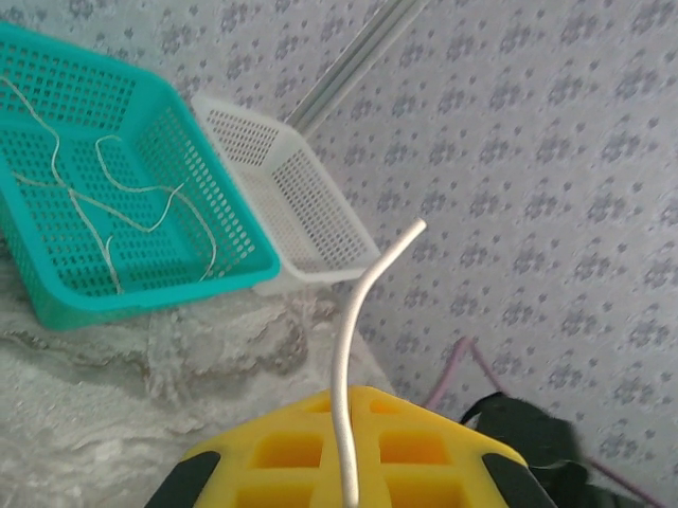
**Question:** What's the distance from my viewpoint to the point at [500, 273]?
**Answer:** 676 mm

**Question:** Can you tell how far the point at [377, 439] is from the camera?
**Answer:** 69 mm

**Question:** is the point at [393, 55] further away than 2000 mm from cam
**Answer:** no

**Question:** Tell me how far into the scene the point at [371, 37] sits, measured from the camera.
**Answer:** 745 mm

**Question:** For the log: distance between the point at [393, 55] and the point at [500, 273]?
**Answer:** 433 mm

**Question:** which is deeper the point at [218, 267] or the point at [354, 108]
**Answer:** the point at [354, 108]

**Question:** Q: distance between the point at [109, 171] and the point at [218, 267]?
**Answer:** 195 mm

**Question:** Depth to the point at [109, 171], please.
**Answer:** 547 mm

